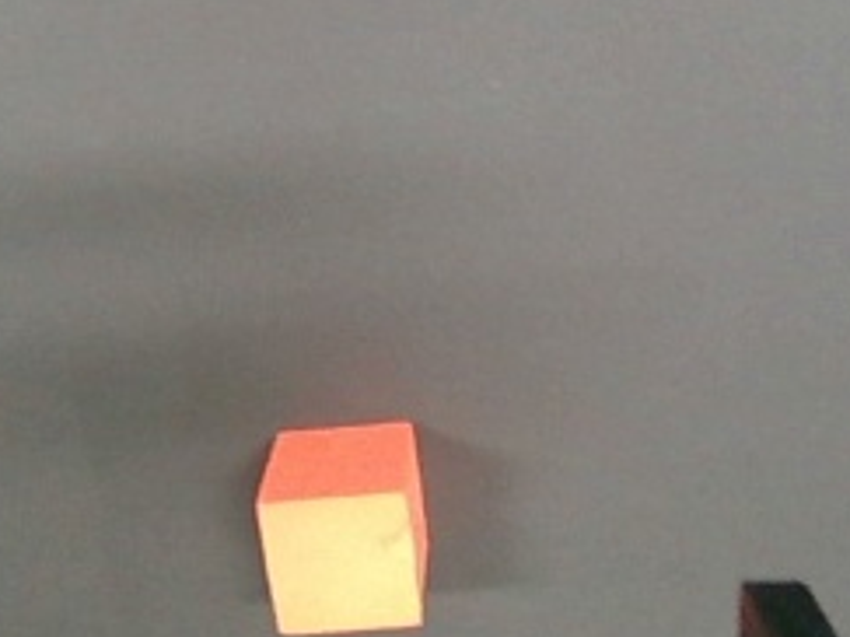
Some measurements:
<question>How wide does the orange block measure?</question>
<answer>6.6 centimeters.</answer>
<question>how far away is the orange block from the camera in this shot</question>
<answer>54.3 centimeters.</answer>
